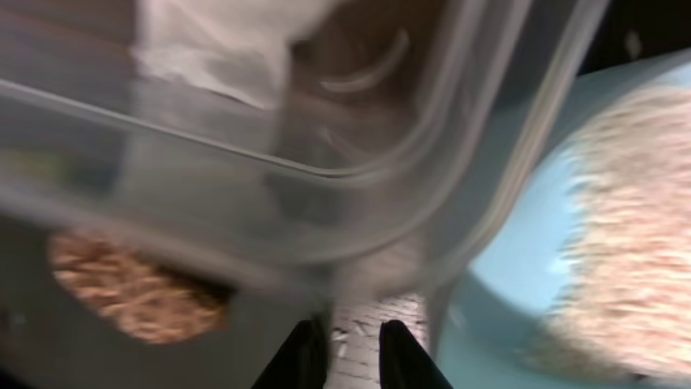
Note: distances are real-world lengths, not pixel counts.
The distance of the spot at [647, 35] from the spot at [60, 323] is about 0.24 metres.
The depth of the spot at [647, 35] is 0.12 metres.
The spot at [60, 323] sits 0.18 metres from the camera.
